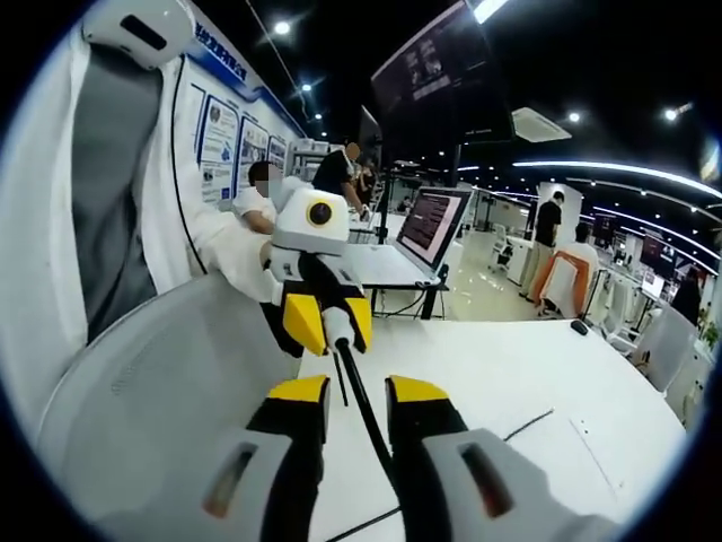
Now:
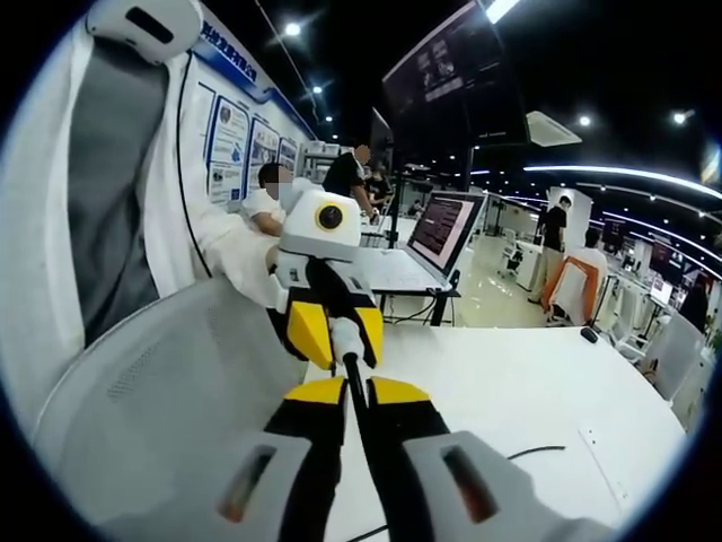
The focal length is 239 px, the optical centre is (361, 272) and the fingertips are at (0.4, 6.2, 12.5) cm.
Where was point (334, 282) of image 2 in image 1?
[325, 275]
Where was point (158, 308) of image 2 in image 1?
[156, 304]
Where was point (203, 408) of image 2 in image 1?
[200, 403]
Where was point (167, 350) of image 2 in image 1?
[165, 346]
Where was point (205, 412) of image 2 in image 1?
[202, 408]
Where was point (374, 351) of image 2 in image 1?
[363, 337]
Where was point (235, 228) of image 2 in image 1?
[228, 226]
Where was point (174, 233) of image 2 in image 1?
[170, 232]
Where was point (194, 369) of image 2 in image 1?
[191, 364]
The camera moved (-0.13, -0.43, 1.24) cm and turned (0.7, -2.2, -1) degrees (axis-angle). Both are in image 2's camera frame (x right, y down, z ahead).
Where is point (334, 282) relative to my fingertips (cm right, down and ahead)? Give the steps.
In image 1: (325, 275)
Lens distortion: small
Corrected for the turn = (325, 275) rotated by (-0.7, 2.2, 1) degrees = (334, 277)
Parallax in y = 277 − 282 = -5 px, too small to triangulate
Depth ≈ 20.2 cm
Right of the camera = (x − centre x) × depth / focal length = (334 − 361) × 20.2 / 239 = -2.3 cm
Down from the camera = (y − centre y) × depth / focal length = (282 − 272) × 20.2 / 239 = 0.8 cm
From the fingertips = (right, down, depth) − fingertips = (-2.3, 0.8, 20.2) − (0.4, 6.2, 12.5) = (-2.7, -5.4, 7.7) cm
If I closed now, would that point be between the fingertips? no
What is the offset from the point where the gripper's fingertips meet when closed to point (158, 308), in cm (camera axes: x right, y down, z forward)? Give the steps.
In image 1: (156, 304)
Lens distortion: too large to triangulate
Depth ≈ 18.0 cm
Right of the camera ≈ -21.2 cm
Down from the camera ≈ 3.8 cm
From the fingertips = (right, down, depth) − fingertips = (-21.2, 3.8, 18.0) − (0.4, 6.2, 12.5) = (-21.6, -2.4, 5.5) cm
If I closed now, would that point be between the fingertips? no
